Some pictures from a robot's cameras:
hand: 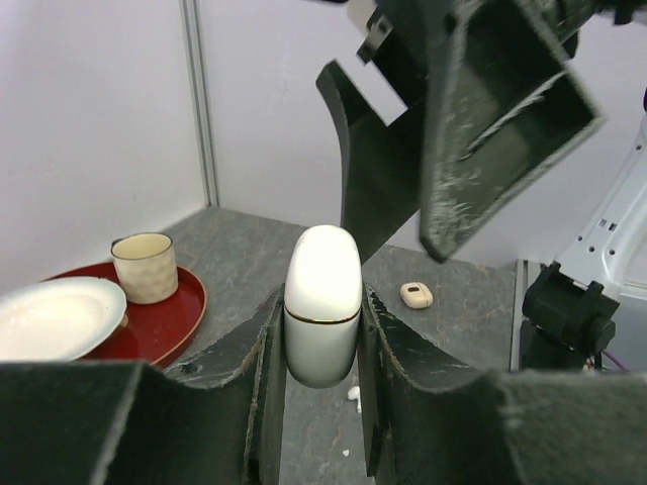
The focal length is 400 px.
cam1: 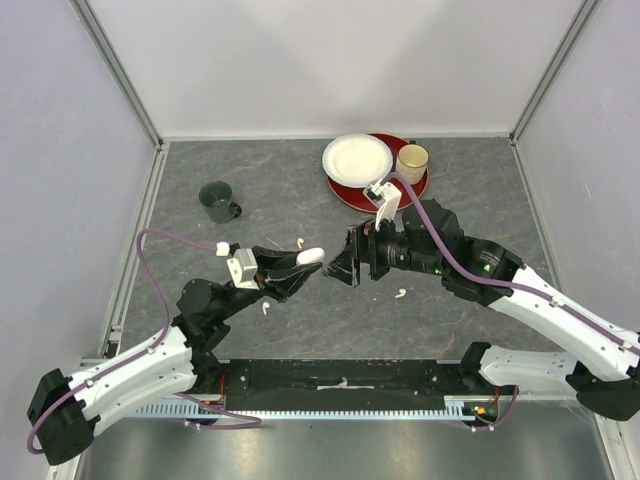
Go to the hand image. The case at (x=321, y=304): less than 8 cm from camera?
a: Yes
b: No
b
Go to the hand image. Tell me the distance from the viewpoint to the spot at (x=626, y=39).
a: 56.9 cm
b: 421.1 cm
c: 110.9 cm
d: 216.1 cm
a
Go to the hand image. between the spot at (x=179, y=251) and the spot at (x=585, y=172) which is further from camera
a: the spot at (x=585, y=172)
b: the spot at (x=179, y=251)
b
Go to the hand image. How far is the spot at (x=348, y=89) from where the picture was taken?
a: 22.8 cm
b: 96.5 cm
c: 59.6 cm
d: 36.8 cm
a
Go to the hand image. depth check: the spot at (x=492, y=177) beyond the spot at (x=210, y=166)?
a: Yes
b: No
b
